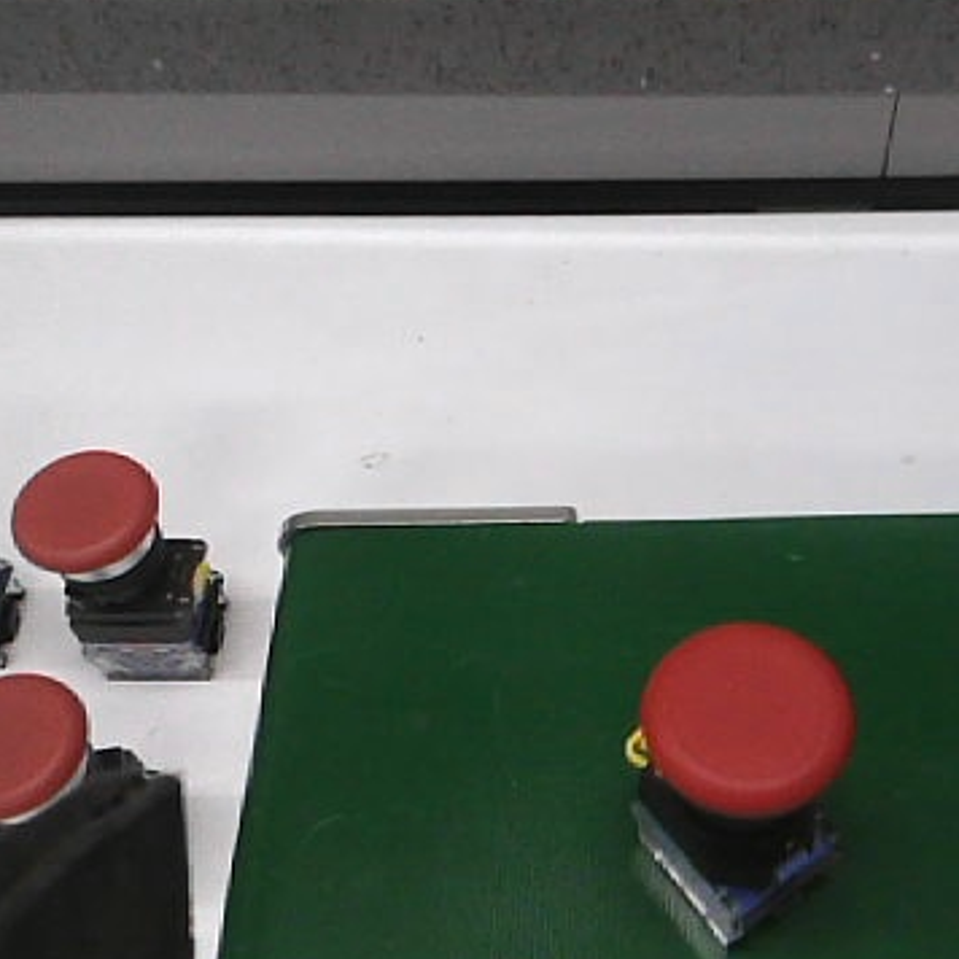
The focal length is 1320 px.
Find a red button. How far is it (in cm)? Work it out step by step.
Pixel: (747, 707)
Opposite edges: (642, 720), (855, 720)
Apparent size = 855 - 642 = 213 px
True size ≈ 4.1 cm
Distance from the camera = focal length · true size / apparent size = 1320 · 4.1 / 213 = 25.4 cm
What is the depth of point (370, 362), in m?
0.47
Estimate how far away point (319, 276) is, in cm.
49.4
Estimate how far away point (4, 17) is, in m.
0.44
